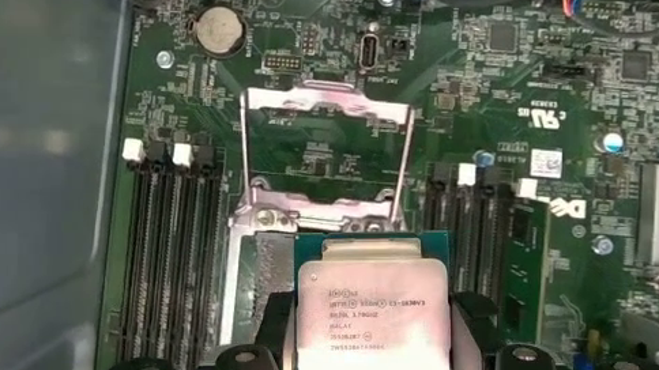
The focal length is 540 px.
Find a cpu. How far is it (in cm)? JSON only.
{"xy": [372, 321], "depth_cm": 15.3}
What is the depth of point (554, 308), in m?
0.227
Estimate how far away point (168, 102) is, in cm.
23.6
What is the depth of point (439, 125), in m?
0.233
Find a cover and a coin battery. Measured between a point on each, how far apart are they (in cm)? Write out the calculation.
Cover: pixel (319, 98), depth ≈ 23.3 cm
Coin battery: pixel (219, 26), depth ≈ 23.1 cm
Gap across the image ≈ 5.3 cm
Depth gap = 23.3 - 23.1 = 0.2 cm
Straight-line distance = √(gap across the image² + depth gap²) = √(5.3² + 0.2²) = 5.3 cm
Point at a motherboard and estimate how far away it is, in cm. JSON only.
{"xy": [549, 48], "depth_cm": 23.4}
